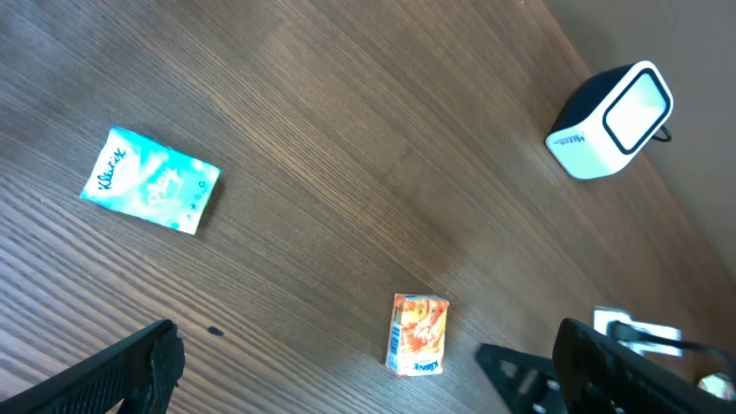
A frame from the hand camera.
### Does the crinkled packet at column 150, row 183 fall inside the right half of the frame?
No

### To get the crinkled packet at column 150, row 183 more centred, should the arm rotate the camera a bit left?
Yes

